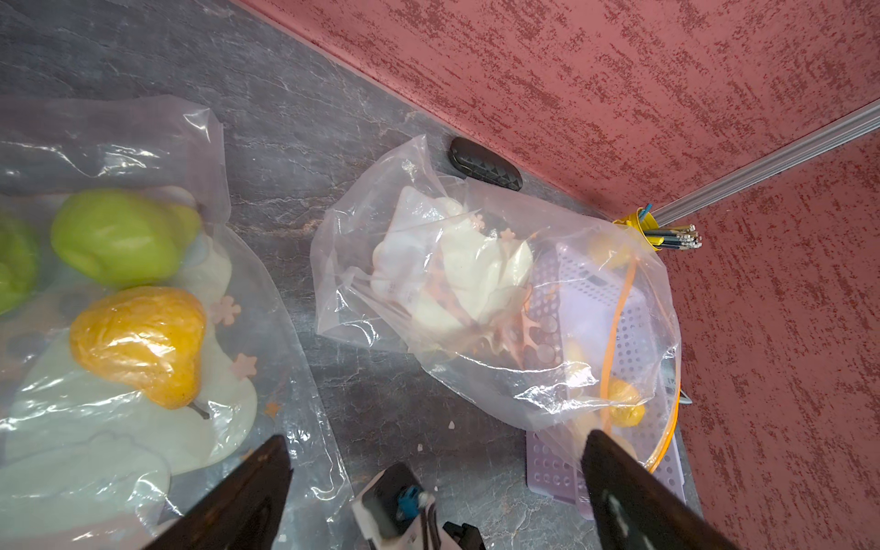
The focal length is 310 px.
<question>Is the green fruit at 123,235 to your left, gripper-wise? Write 1 for yes and 0 for no.</question>
<answer>1</answer>
<question>Does the TCP fall short of the green fruit at 123,235 after 0.23 meters along its heading? Write 1 for yes and 0 for no.</question>
<answer>0</answer>
